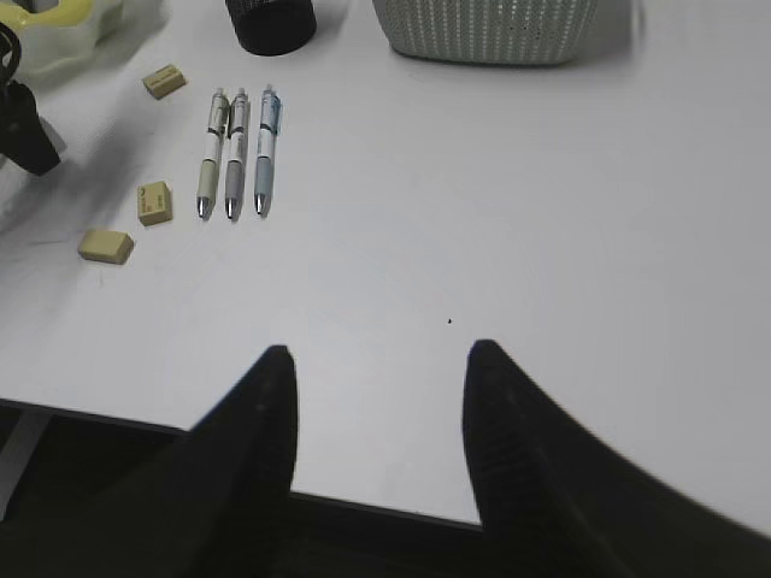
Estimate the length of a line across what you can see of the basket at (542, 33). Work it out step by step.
Physical size ≈ 16.3 cm
Edges: (384, 32), (586, 32)
Size in pixels = 586 - 384 = 202 px
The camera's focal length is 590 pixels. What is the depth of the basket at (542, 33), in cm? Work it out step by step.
Depth = focal length × physical size / size in pixels = 590 × 16.3 / 202 = 47.6 cm
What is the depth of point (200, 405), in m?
0.357
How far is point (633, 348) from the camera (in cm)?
34.9
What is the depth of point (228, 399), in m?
0.094
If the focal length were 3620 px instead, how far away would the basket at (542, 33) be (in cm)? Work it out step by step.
Depth = focal length × physical size / size in pixels = 3620 × 16.3 / 202 = 292.1 cm
